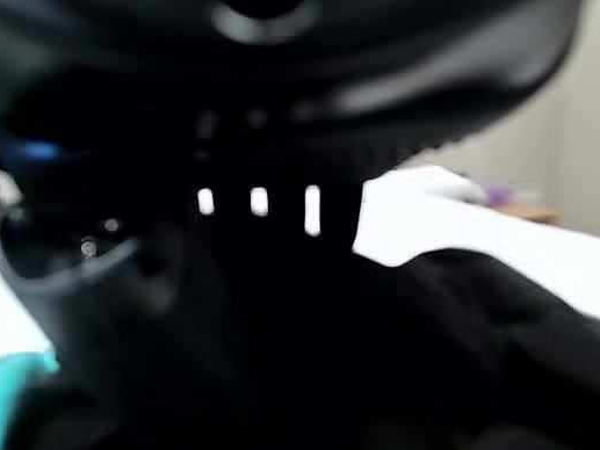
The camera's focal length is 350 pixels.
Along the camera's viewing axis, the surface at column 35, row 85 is 5 centimetres out.
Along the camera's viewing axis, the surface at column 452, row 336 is 7 centimetres out.
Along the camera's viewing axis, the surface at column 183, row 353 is 6 centimetres out.
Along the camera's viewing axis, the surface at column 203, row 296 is 7 centimetres out.
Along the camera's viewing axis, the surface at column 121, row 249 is 6 centimetres out.
